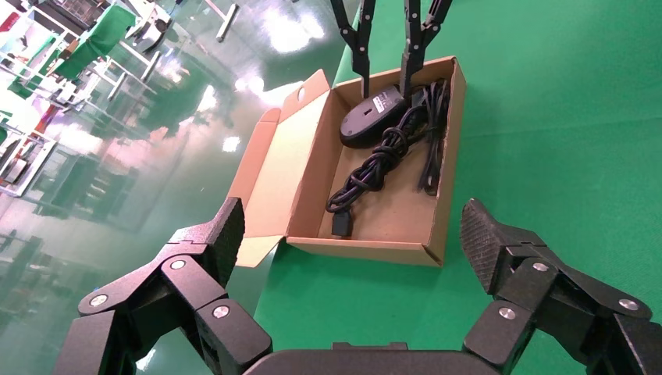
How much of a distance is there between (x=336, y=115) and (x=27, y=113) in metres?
5.738

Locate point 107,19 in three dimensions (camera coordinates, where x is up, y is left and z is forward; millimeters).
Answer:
(1651, 2152, 3222)

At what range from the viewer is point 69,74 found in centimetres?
356.7

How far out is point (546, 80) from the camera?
1.202ft

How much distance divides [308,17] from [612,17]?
219.2cm

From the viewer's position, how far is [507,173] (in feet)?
1.138

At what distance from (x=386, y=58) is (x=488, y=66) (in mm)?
163

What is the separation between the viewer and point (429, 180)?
0.383 metres

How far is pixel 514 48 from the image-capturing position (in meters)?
0.407

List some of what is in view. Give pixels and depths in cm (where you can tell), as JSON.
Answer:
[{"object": "cord", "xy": [375, 159]}, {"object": "mouse", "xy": [371, 118], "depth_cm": 44.4}]

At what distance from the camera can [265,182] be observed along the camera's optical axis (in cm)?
55.8

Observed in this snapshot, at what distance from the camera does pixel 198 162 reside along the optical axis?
219.9cm

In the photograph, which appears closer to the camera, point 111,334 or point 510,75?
point 111,334

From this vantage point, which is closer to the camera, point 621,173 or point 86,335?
point 86,335

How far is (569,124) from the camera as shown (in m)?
0.334

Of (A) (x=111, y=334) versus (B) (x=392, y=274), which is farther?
(B) (x=392, y=274)

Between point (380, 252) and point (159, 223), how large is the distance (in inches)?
83.17

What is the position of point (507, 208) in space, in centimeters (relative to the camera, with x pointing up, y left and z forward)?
(-1.6, -17.2, 33.2)
